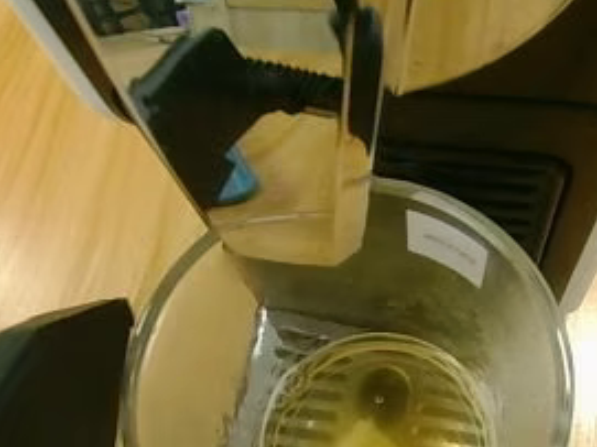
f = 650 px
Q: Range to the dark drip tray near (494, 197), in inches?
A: 4.7 inches or so.
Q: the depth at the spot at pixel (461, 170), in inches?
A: Somewhere near 4.5 inches.
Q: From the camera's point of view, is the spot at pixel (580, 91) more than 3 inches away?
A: yes
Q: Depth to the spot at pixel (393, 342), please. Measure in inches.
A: About 6.8 inches from the camera.
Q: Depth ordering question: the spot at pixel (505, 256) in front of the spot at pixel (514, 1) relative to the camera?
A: no
